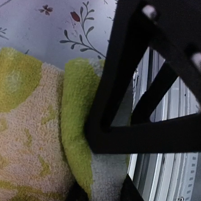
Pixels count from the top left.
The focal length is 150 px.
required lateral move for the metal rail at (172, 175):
Right.
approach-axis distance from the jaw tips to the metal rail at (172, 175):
45 mm.
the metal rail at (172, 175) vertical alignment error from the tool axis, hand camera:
Down by 67 mm.
